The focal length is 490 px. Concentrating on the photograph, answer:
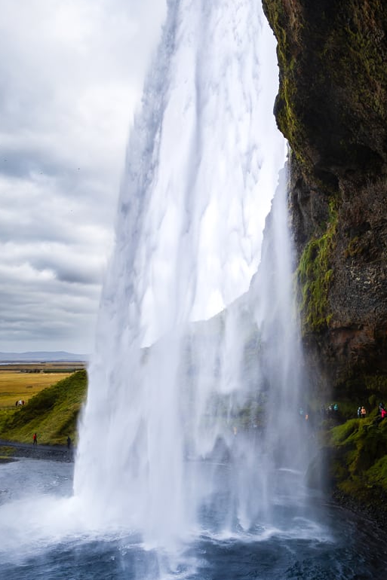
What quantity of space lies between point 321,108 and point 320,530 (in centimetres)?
2667

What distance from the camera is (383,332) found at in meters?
35.9

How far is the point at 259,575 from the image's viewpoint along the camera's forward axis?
2417 centimetres

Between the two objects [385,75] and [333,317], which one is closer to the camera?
[385,75]

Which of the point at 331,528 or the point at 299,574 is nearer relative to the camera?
the point at 299,574

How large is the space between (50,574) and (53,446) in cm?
4184

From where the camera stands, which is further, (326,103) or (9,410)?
(9,410)

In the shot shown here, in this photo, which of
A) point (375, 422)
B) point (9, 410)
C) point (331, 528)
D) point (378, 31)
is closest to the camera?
point (378, 31)

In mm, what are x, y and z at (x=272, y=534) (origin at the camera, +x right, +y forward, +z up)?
(4802, 29926, -14798)

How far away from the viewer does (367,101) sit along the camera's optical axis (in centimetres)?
2846

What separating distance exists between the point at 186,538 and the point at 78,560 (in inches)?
254

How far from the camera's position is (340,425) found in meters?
45.3

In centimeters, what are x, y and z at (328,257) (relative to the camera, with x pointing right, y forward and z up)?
(1173, 4271, 279)

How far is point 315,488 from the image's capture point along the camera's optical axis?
128 feet

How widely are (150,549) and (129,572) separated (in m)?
3.11

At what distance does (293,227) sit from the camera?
5541 cm

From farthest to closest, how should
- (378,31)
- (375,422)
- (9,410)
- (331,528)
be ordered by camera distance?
1. (9,410)
2. (375,422)
3. (331,528)
4. (378,31)

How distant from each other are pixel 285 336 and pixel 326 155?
26.8 metres

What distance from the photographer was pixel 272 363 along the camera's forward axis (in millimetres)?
67121

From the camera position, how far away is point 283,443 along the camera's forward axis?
176ft

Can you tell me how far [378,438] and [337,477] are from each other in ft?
14.5

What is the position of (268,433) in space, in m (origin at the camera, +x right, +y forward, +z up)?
(8.77, 57.34, -16.66)

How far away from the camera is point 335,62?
28659 mm
